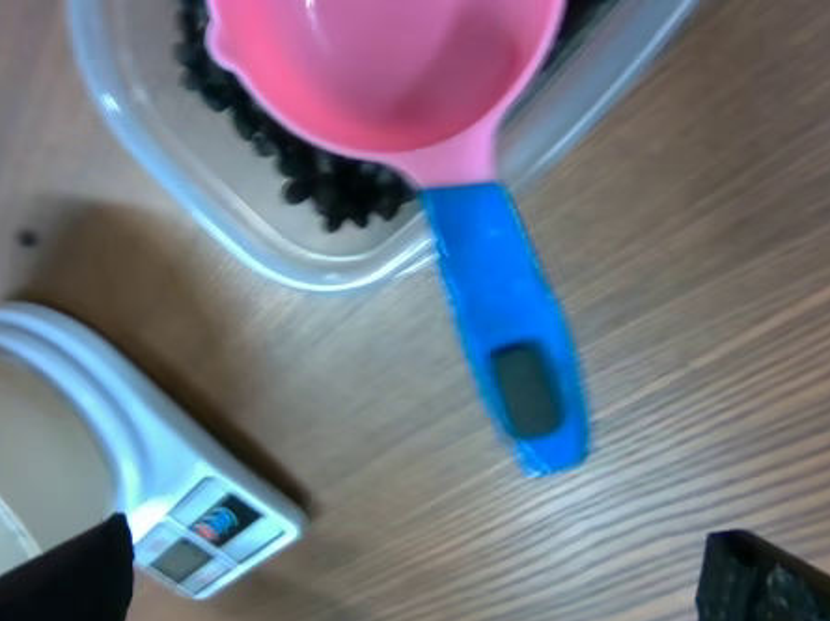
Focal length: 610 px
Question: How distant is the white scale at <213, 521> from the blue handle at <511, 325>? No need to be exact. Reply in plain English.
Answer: distance from the blue handle at <511, 325> to the white scale at <213, 521> is roughly 29 cm

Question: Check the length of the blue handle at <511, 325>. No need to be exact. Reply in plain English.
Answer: Along its longest axis, the blue handle at <511, 325> measures 7 cm.

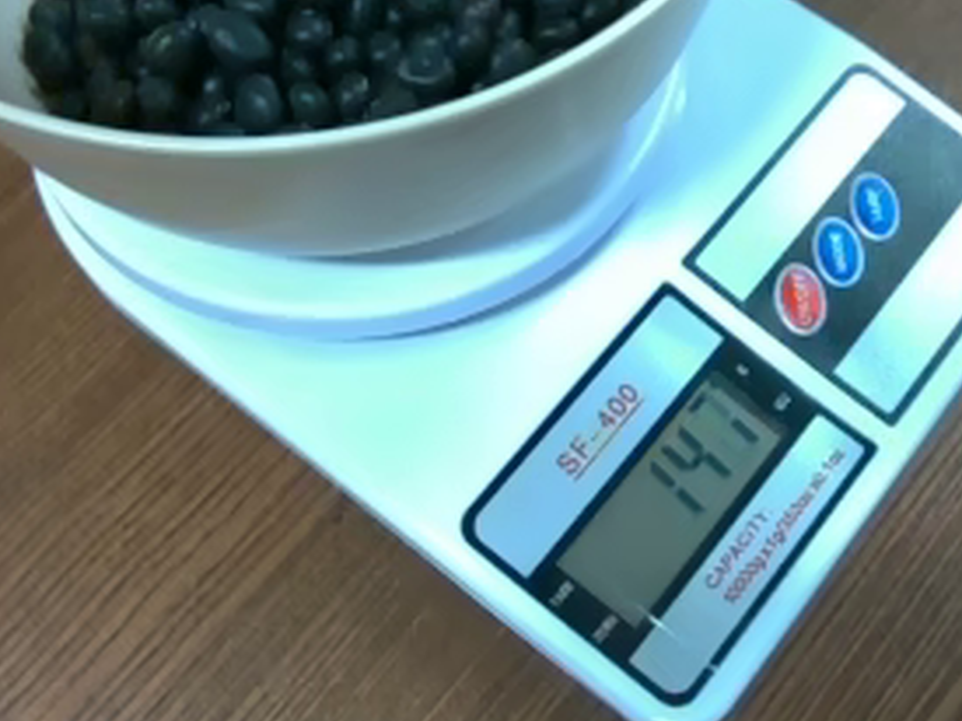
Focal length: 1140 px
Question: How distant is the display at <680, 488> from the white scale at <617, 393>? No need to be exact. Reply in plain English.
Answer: distance from the white scale at <617, 393> to the display at <680, 488> is roughly 2 cm

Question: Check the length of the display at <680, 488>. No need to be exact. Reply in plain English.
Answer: Along its longest axis, the display at <680, 488> measures 5 cm.

